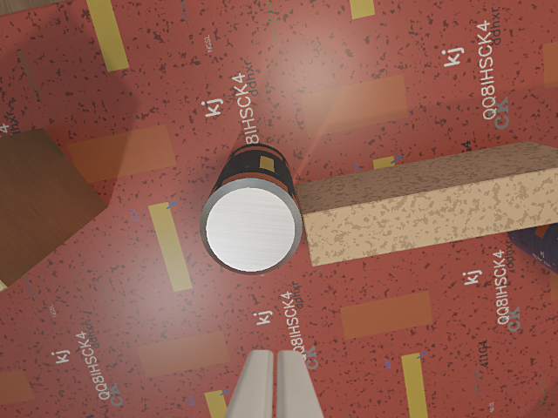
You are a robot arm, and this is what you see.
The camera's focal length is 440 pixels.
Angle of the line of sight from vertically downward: 16 degrees
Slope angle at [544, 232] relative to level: 90 degrees
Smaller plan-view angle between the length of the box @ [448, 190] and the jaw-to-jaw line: 12 degrees
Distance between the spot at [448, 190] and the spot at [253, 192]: 13 centimeters
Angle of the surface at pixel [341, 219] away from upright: 90 degrees
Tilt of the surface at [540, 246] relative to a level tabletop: 90 degrees
